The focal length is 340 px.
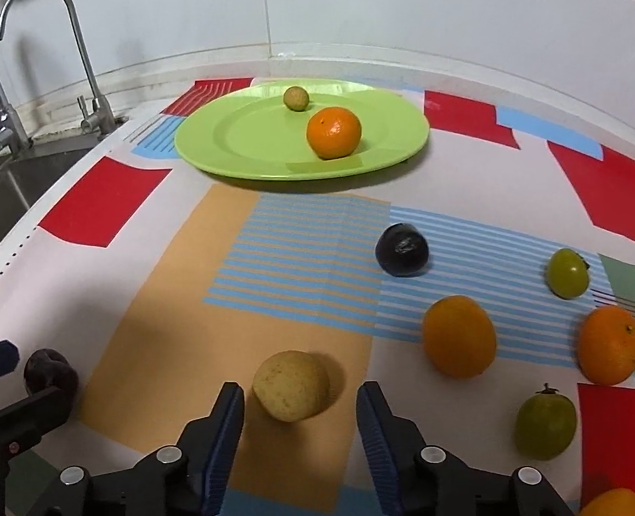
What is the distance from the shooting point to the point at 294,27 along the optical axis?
0.338m

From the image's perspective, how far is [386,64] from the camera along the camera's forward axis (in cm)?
34.1

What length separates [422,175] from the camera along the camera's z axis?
241mm

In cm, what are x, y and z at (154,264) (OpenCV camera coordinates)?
(-9.5, 0.2, 18.1)

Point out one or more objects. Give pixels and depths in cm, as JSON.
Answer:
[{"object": "mandarin", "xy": [334, 132], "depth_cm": 22.3}, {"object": "pale yellow fruit", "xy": [291, 385], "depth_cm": 11.0}, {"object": "dark red fruit", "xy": [49, 370], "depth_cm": 10.8}, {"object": "dark plum", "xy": [402, 249], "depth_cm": 15.9}, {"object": "green plate", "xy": [241, 142], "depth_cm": 27.0}, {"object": "small yellow-green fruit", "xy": [296, 98], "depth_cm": 30.5}]

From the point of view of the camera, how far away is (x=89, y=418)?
11.5 centimetres

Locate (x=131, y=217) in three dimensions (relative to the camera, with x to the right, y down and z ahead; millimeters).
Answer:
(-132, -32, 215)

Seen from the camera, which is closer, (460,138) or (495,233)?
(495,233)

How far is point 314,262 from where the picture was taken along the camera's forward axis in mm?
179

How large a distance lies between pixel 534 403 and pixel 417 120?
243 mm

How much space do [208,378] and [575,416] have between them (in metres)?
0.157

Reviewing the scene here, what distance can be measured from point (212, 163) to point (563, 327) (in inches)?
9.62

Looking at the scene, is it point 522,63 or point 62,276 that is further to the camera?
point 522,63

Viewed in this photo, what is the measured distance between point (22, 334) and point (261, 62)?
38.1cm

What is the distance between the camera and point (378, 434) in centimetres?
8.2

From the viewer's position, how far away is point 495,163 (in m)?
0.263

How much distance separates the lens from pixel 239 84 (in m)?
0.369
